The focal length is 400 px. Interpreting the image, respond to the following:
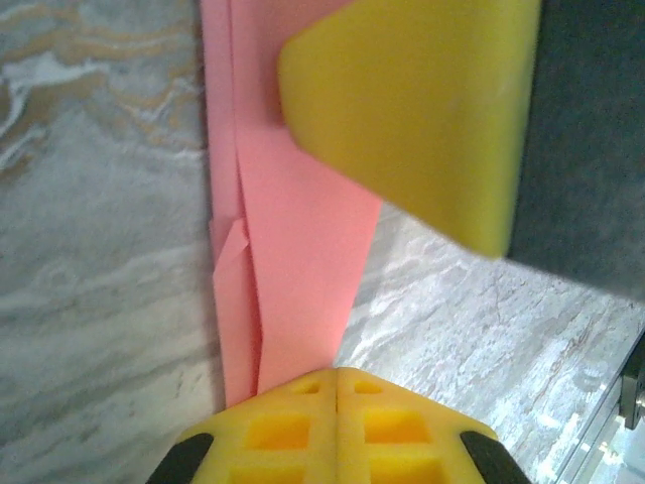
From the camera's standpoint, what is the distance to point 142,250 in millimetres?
62

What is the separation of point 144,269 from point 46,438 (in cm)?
2.8

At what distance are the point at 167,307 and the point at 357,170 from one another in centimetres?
3.9

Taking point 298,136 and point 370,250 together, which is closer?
point 298,136

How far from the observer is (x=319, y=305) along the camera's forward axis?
8.2cm

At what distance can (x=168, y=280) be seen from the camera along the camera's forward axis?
0.215 feet

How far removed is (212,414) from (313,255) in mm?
36

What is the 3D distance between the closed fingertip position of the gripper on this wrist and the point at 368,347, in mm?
15

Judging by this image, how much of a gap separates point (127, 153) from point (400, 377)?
0.09 metres

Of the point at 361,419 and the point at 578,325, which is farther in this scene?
the point at 578,325

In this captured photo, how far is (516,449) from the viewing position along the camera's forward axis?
0.18m

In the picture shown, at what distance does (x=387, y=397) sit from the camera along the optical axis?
0.07 m

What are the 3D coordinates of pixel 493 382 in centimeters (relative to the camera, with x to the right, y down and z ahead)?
(6.5, 5.5, 15.3)

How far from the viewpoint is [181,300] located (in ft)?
0.22

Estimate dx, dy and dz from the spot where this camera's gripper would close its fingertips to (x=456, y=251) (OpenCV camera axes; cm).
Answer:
(3.7, -3.2, 2.5)

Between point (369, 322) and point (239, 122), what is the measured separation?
5.8cm

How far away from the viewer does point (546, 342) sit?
18.1 cm

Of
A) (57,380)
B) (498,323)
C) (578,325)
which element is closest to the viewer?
(57,380)

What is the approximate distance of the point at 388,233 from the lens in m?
0.10

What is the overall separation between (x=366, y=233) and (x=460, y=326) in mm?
62

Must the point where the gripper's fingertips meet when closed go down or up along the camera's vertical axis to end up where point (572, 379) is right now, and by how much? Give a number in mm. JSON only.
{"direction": "down", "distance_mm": 41}

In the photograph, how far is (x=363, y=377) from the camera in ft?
0.28

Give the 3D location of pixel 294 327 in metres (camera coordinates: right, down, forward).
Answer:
(-0.007, 0.017, 0.079)

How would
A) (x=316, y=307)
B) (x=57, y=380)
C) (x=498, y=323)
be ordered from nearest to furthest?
(x=57, y=380) → (x=316, y=307) → (x=498, y=323)

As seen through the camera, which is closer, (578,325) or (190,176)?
(190,176)

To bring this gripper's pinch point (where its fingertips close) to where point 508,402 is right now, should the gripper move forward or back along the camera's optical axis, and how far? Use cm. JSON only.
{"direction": "forward", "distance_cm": 7.4}

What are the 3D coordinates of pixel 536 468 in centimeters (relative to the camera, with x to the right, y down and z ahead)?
(11.2, 12.1, 21.0)
